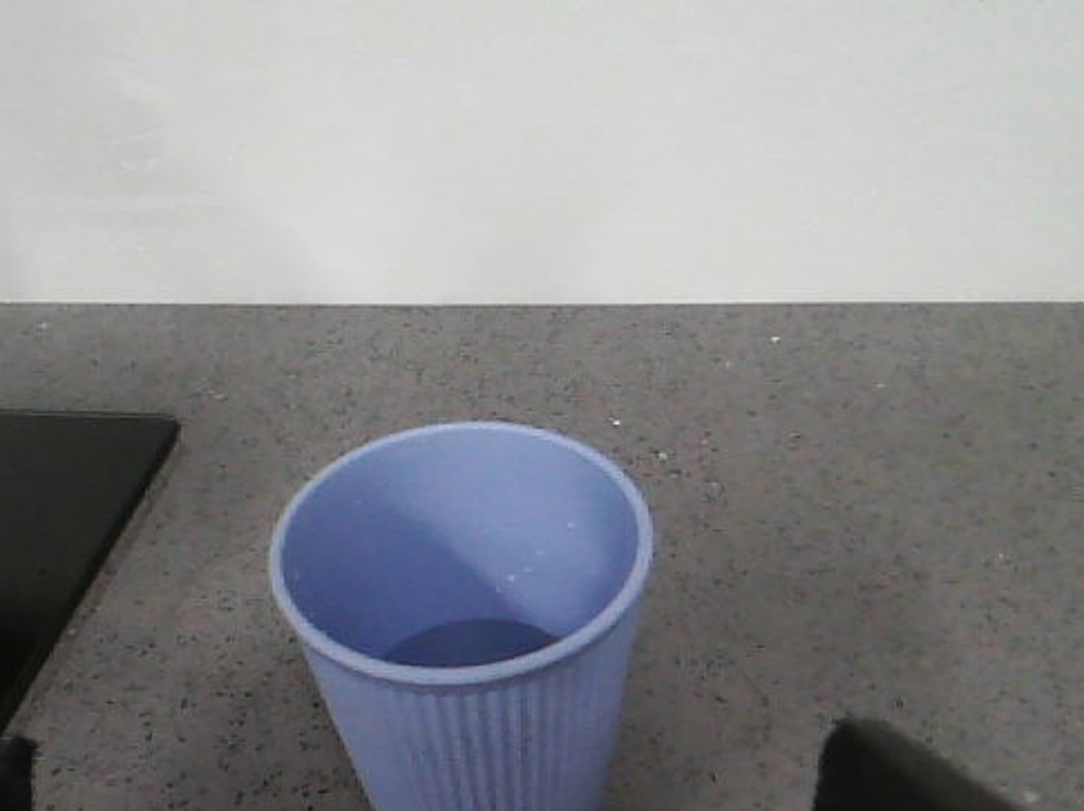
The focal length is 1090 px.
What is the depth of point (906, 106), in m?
0.43
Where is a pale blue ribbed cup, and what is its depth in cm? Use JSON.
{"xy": [461, 564], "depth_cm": 28.4}
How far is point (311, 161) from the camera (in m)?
0.49
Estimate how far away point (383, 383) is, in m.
0.47
